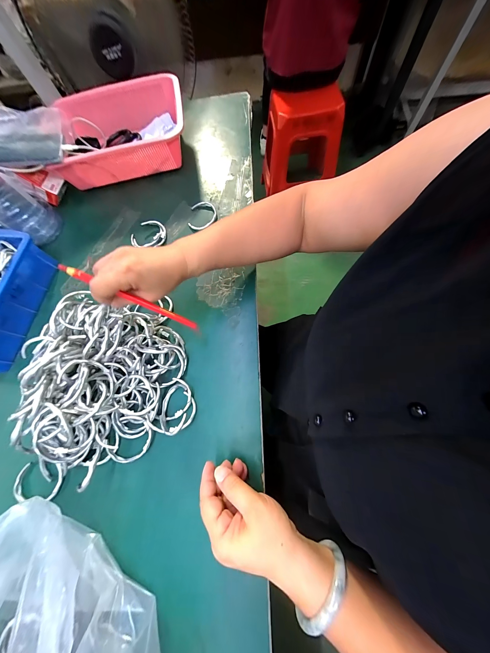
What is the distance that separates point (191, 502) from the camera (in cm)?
29.5

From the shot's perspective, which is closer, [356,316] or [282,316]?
[356,316]

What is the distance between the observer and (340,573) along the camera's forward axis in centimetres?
19.8

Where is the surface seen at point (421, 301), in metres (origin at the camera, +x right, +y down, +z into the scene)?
(0.130, -0.019, 0.161)

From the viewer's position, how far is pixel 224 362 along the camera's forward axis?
1.113 ft

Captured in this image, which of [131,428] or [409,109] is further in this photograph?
[409,109]

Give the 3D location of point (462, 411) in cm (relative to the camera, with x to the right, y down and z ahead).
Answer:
(13.8, 5.4, 13.9)

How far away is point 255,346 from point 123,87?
0.608m

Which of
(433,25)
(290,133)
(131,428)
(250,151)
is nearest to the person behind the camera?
(131,428)

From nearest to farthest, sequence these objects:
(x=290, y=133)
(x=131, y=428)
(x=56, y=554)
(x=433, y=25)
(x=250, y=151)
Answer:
(x=56, y=554) < (x=131, y=428) < (x=250, y=151) < (x=290, y=133) < (x=433, y=25)

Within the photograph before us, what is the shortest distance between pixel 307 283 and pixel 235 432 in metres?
0.991

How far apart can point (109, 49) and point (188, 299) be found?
2.142 ft

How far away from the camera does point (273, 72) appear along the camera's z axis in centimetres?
89.8

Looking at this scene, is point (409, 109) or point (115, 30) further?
point (409, 109)

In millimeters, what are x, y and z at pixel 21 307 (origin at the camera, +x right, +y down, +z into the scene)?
(-385, -32, 377)

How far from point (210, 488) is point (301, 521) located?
0.207 metres

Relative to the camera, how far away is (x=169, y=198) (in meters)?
0.464

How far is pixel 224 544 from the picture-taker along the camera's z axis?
19.8 cm

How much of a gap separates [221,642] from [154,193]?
70.2 centimetres

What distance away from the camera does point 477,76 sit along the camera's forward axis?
1.598 metres

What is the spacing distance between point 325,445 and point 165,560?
26.1 centimetres

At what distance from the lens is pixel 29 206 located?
0.427 metres

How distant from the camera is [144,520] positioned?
0.952 ft
